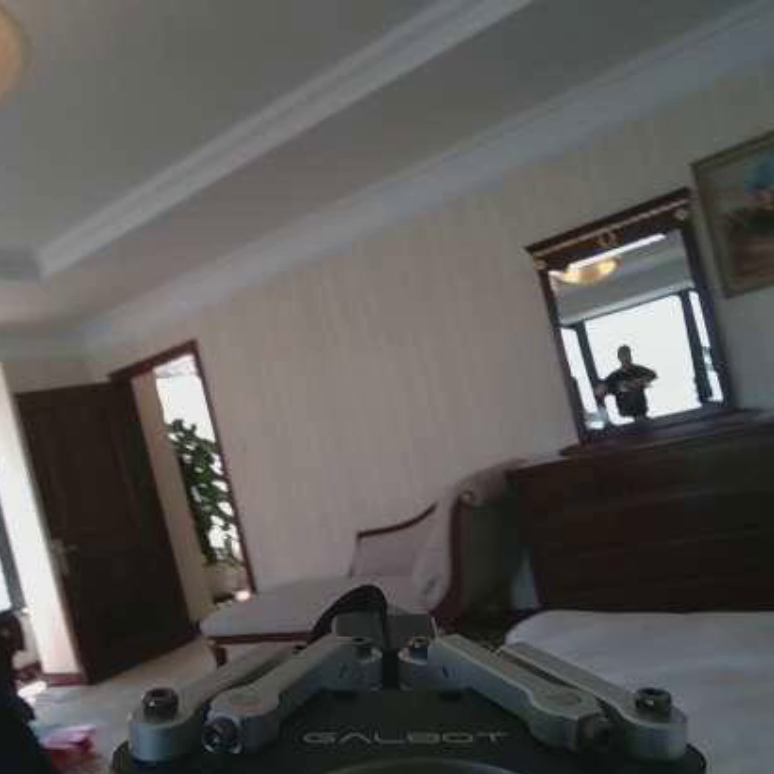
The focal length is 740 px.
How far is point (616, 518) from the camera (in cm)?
314.4
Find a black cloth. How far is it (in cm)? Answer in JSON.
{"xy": [622, 385], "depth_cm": 347.6}
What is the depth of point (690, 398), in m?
3.326
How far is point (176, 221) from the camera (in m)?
3.810
